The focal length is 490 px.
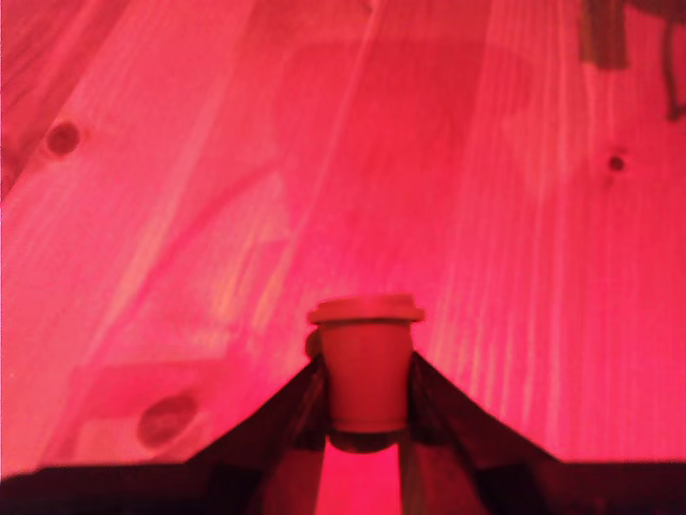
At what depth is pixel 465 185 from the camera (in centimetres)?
16.5

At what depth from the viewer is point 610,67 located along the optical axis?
189mm

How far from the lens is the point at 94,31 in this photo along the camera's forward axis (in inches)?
7.51

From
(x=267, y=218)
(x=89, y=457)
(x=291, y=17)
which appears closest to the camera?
(x=89, y=457)

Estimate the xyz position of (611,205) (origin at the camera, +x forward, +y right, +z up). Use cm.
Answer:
(16.3, 9.0, 1.7)

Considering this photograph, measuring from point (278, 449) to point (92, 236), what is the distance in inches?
4.10

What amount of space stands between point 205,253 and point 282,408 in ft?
0.225

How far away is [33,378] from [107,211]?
54mm

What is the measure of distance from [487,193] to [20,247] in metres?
0.150

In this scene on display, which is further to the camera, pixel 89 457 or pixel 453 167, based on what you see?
pixel 453 167

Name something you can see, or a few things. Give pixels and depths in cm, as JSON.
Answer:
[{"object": "small tapered capsule", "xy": [364, 366], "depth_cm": 11.2}]

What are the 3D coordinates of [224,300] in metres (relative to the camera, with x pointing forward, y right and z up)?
(0.146, -0.035, -0.013)

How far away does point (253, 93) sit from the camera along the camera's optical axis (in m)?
0.179

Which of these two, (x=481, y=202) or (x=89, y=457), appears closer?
(x=89, y=457)

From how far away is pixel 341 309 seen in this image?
0.370 ft

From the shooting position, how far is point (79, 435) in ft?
0.424

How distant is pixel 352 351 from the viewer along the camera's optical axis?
113mm

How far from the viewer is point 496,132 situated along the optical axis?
0.573 feet
